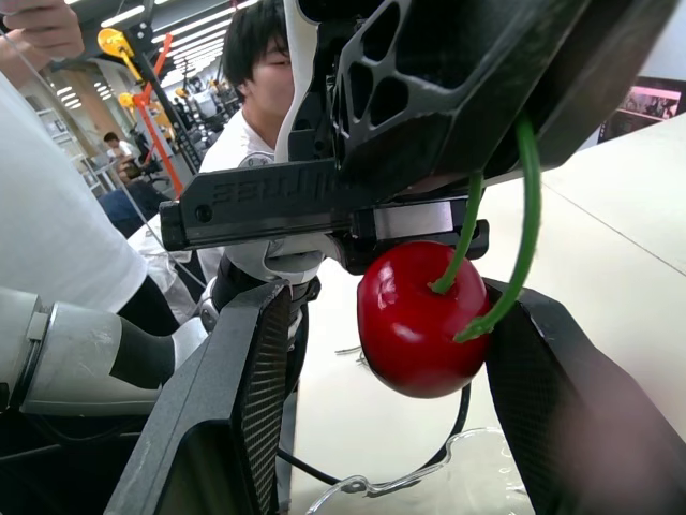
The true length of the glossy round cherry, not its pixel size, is 3 cm.
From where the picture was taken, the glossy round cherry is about 8 cm away.
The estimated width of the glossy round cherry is 2 cm.
